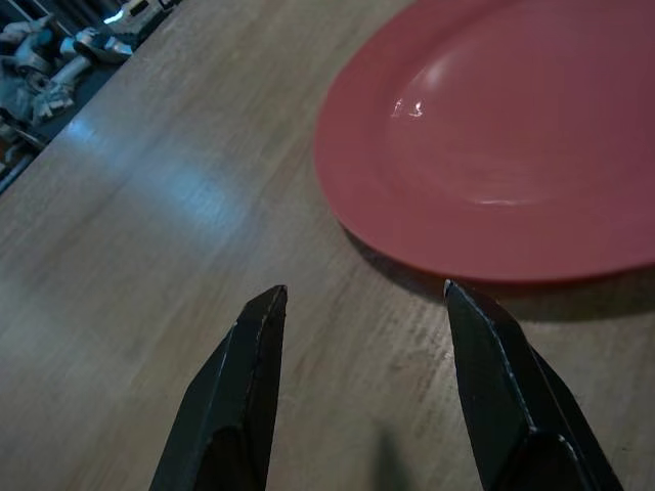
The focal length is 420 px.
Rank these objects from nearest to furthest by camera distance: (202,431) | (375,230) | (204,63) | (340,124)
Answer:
(202,431), (375,230), (340,124), (204,63)

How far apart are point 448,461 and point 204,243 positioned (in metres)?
0.17

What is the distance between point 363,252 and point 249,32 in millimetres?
312

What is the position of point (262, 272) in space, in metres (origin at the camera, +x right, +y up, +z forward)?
(-0.034, -0.013, 0.203)

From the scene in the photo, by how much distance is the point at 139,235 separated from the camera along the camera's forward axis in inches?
11.03

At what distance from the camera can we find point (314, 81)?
0.28m

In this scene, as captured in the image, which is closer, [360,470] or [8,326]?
[360,470]

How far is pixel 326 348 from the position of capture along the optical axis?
6.44 inches

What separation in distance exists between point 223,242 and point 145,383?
0.08m

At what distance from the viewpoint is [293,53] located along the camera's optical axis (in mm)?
325

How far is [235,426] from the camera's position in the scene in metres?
0.07

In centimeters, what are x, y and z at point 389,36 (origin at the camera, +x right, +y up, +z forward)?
(3.3, 12.0, 23.6)

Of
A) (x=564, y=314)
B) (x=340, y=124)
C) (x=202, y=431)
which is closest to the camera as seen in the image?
(x=202, y=431)

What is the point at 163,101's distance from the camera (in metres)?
0.40

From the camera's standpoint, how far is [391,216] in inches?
6.89

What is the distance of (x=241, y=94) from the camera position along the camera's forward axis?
327 millimetres

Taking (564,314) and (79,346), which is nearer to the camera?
(564,314)

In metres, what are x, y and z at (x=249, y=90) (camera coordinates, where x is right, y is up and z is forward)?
(-0.064, 0.121, 0.323)

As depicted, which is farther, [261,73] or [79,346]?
[261,73]

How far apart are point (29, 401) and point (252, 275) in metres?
0.16

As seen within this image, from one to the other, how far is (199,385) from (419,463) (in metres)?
0.09

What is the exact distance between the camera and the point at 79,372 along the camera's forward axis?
9.08 inches

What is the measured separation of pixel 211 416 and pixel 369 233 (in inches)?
4.54
